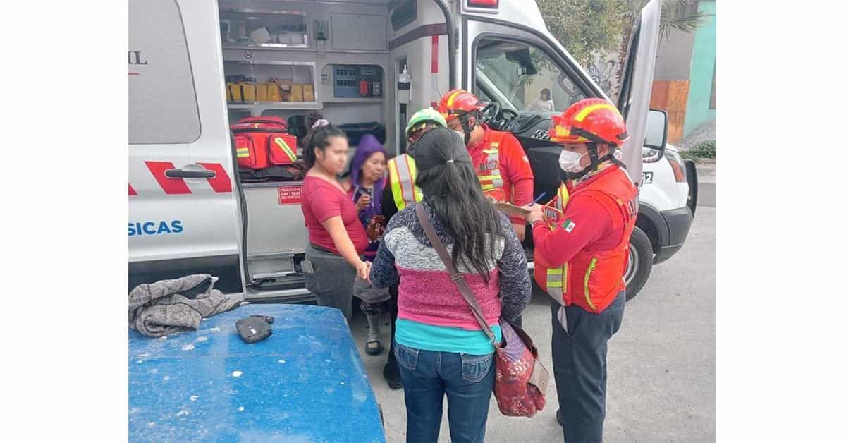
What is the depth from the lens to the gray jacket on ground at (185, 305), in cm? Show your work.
Opposite edges: (129, 321), (241, 300)
Physical span across the view ≈ 40.0 cm
Span in the image = √((241 − 129)² + (321 − 300)²) = 114 px
Focal length ≈ 530 px
Depth = focal length × physical span / span in the image = 530 × 40.0 / 114 = 186.0 cm
